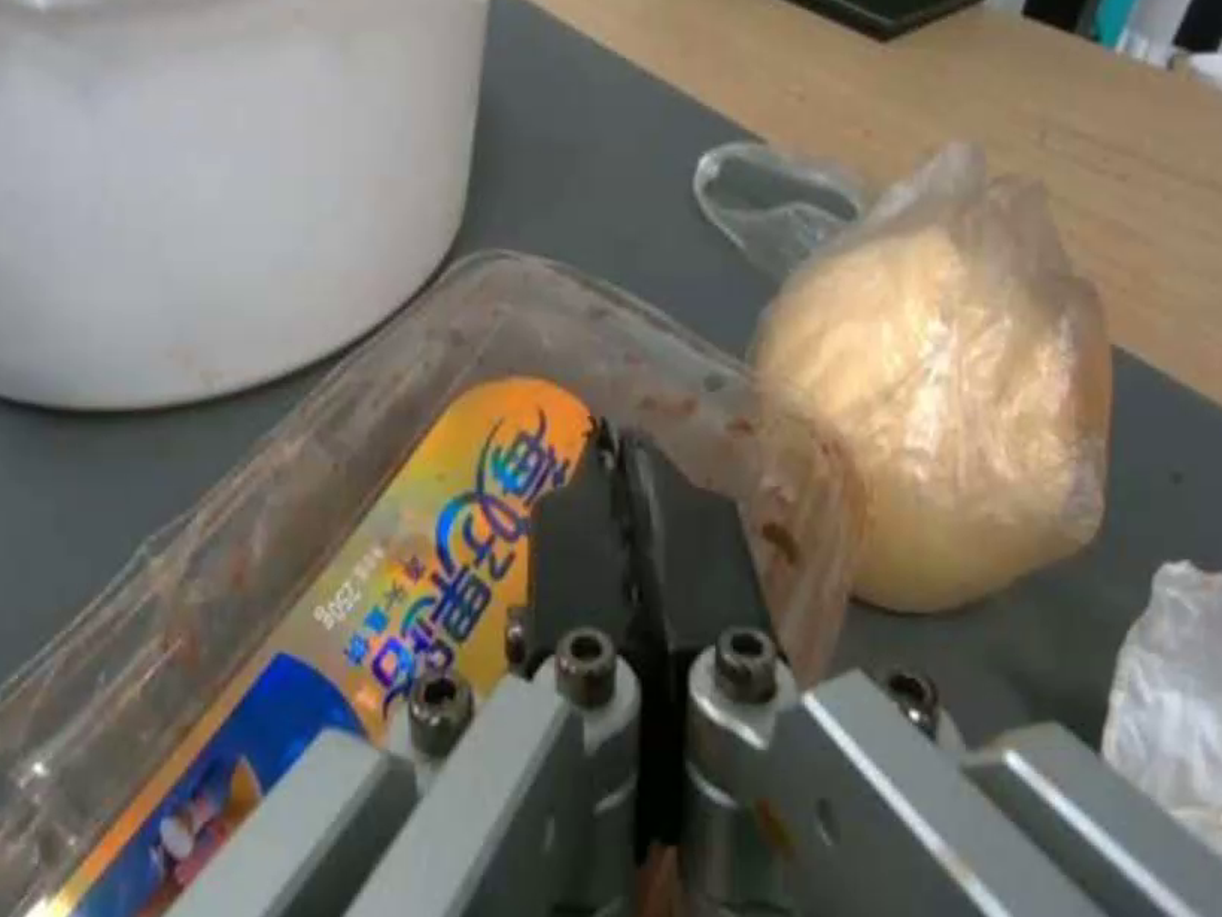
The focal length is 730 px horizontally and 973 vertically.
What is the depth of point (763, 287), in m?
0.257
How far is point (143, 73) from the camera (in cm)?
15.3
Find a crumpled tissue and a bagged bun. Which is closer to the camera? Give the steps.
Crumpled tissue: at (1197, 683), depth ≈ 12.7 cm
Bagged bun: at (941, 401), depth ≈ 15.4 cm
Compare the depths: 12.7 < 15.4
Closer to the camera: crumpled tissue
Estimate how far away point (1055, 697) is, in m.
0.166
